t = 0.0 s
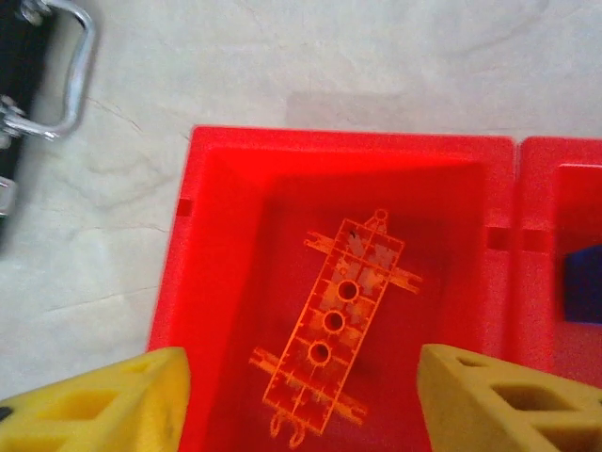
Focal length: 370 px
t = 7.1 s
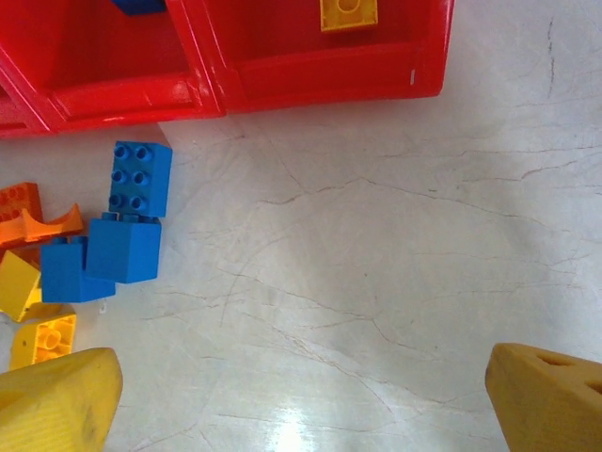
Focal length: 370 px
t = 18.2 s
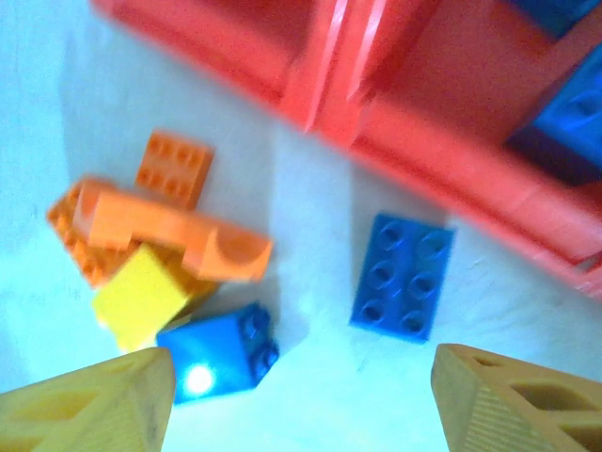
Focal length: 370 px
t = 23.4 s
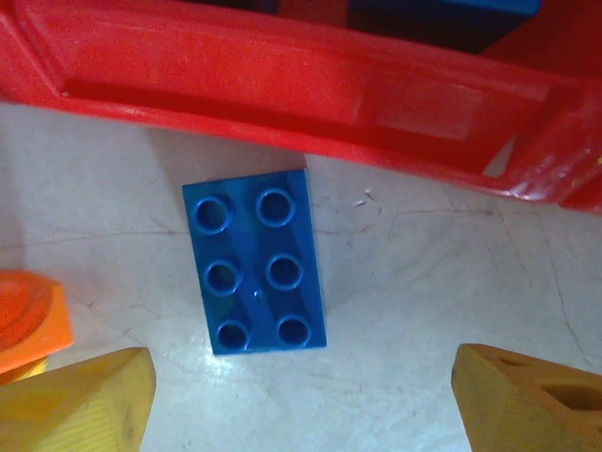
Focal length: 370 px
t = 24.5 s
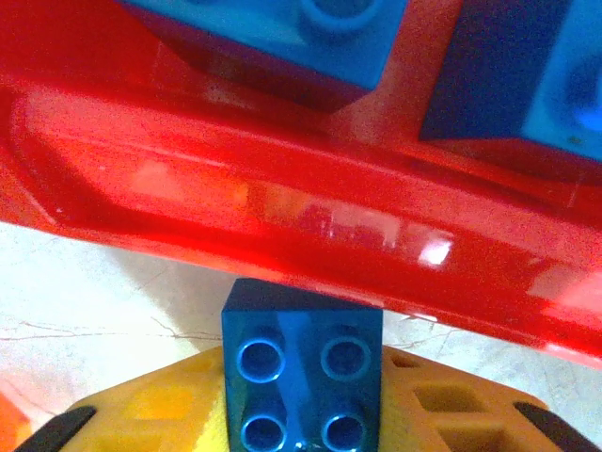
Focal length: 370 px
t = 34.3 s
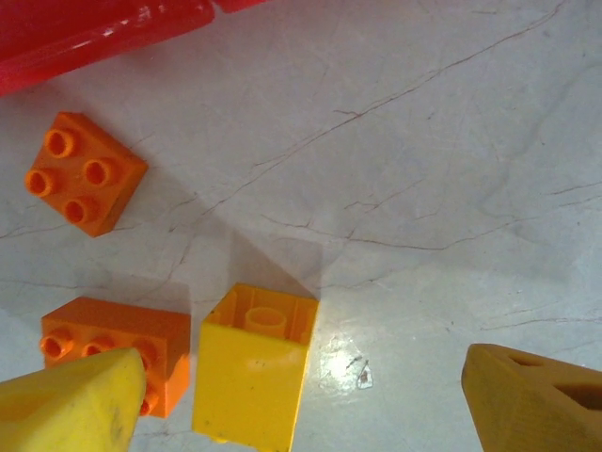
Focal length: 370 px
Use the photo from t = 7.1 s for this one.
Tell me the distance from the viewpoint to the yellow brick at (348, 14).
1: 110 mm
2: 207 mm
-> 2
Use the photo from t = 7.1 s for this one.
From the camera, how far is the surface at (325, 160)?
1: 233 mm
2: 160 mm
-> 1
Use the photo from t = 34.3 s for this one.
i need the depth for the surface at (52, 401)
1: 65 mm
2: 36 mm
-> 1
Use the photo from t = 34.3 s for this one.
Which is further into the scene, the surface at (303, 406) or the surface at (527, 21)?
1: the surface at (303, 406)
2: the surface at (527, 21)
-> 1
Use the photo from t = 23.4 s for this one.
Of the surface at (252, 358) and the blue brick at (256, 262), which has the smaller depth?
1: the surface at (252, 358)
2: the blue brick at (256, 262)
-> 2
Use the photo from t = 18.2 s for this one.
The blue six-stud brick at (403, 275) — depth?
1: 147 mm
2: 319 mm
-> 1
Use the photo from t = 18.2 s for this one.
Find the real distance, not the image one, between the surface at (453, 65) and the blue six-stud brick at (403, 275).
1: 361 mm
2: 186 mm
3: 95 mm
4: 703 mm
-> 3
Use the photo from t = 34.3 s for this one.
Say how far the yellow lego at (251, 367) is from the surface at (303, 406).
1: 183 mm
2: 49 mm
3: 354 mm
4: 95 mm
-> 2
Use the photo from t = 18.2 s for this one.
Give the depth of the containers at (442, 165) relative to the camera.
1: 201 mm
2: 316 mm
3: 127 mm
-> 3
